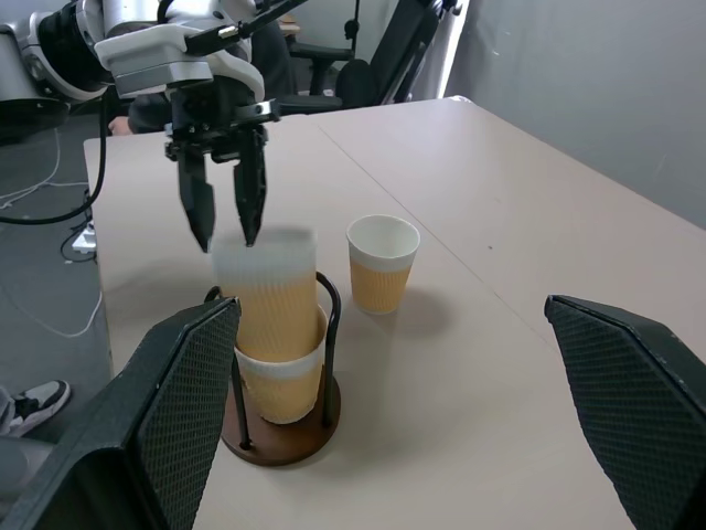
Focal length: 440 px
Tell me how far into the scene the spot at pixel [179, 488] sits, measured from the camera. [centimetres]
6.8 centimetres
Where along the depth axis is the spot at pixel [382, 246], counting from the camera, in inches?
17.4 inches
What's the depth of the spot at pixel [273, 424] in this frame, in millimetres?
343 millimetres
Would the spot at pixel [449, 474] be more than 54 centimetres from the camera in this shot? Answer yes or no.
no
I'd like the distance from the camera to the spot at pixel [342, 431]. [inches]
13.8 inches
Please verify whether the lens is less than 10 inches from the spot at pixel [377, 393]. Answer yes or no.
no
